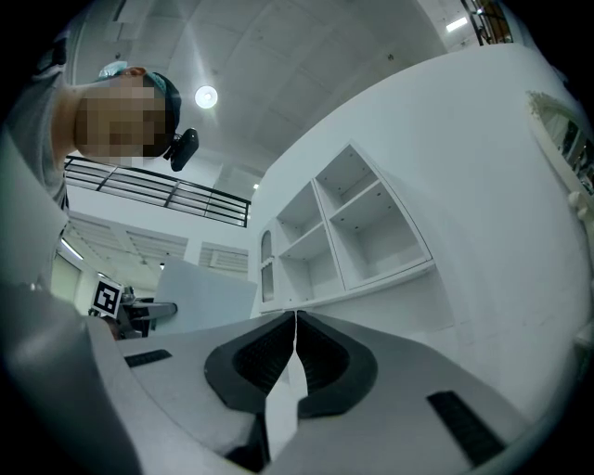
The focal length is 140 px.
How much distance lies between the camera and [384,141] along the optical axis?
70.0 centimetres

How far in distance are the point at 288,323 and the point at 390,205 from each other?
26.23 inches

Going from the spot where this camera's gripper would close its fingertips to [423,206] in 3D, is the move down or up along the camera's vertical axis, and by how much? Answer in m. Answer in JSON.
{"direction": "up", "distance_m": 0.214}

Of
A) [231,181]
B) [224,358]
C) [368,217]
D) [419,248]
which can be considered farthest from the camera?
[231,181]

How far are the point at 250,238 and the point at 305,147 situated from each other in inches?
64.68

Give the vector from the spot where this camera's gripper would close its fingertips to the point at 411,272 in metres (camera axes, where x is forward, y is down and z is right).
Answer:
(0.199, 0.028, 0.313)

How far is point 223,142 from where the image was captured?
3.130m

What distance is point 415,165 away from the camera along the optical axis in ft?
1.771

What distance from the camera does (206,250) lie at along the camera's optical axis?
2226 millimetres

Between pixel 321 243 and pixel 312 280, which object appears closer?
pixel 321 243

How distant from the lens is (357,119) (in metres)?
0.930

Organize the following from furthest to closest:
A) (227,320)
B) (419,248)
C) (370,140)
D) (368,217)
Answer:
(370,140) → (368,217) → (419,248) → (227,320)

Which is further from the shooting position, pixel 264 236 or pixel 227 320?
pixel 264 236

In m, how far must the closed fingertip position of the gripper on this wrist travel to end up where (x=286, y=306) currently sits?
0.703

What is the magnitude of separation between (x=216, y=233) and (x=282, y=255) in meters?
1.731

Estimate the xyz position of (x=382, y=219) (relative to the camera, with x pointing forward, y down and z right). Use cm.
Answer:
(62.9, -11.2, 43.2)

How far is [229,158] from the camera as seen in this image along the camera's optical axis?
3269mm

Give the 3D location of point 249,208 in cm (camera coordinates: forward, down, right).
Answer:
(298.6, -75.1, -105.2)

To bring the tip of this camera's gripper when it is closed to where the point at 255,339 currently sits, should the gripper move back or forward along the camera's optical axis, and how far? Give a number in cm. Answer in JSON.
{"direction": "back", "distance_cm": 4.1}

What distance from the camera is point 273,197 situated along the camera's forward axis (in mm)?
1940

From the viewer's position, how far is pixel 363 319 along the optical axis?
579 millimetres

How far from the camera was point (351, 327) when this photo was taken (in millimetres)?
75

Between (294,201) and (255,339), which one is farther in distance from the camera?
(294,201)

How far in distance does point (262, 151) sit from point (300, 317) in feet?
15.843

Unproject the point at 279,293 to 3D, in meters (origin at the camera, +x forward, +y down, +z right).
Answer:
(0.754, 0.291, -0.092)

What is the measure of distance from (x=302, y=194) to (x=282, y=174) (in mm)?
1248

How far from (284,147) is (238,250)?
138.84 inches
